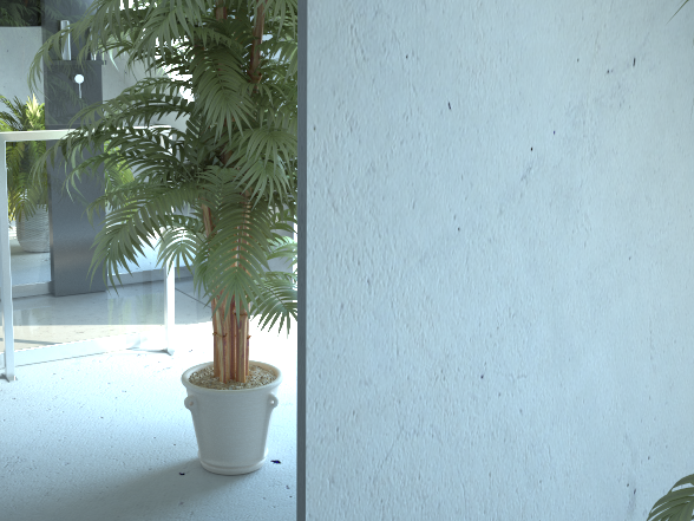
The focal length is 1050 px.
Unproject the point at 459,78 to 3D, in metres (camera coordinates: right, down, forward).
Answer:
(0.20, -0.32, 1.84)

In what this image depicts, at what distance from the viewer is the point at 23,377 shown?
1.54 m

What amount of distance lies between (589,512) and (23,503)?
3.91ft

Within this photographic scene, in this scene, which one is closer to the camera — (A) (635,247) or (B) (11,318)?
(B) (11,318)

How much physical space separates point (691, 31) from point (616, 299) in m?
0.57

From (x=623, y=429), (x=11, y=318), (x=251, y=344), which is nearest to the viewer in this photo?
(x=11, y=318)

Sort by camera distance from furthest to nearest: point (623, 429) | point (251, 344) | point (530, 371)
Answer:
point (623, 429) > point (530, 371) > point (251, 344)

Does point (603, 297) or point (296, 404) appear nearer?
point (296, 404)

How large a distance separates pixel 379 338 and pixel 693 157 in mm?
833

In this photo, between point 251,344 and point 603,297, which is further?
point 603,297

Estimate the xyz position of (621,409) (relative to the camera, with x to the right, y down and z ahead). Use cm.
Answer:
(58, 31, 222)

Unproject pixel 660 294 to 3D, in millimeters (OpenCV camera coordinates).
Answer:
(661, 71, 2217)

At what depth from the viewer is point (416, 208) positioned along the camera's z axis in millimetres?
1839

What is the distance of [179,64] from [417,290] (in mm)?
596

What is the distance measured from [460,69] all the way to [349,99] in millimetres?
235

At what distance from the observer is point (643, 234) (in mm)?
2157

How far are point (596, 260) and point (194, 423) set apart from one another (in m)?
0.88

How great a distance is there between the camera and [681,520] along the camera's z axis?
1039 millimetres

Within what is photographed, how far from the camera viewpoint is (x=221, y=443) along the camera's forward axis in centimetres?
174

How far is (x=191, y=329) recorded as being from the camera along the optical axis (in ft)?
5.48

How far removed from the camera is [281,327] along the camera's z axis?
1.76 m

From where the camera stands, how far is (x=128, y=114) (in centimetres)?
155

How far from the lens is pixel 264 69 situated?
1651 millimetres
